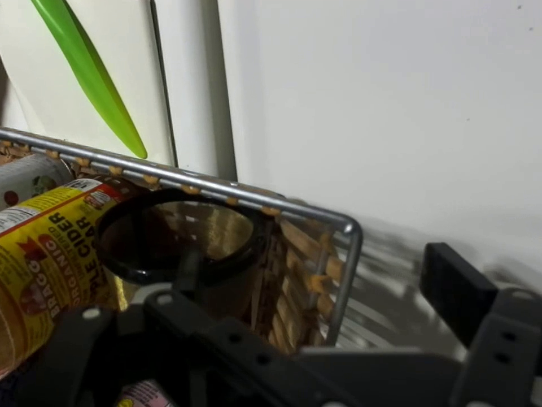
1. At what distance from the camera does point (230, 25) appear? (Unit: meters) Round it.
0.24 m
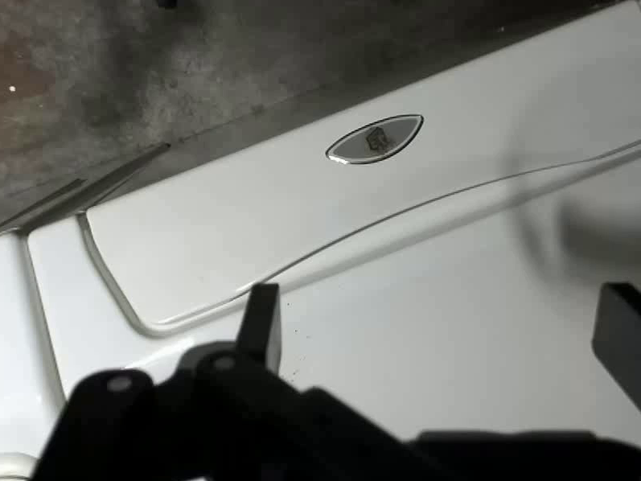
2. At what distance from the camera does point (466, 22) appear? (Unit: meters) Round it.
1.53 m
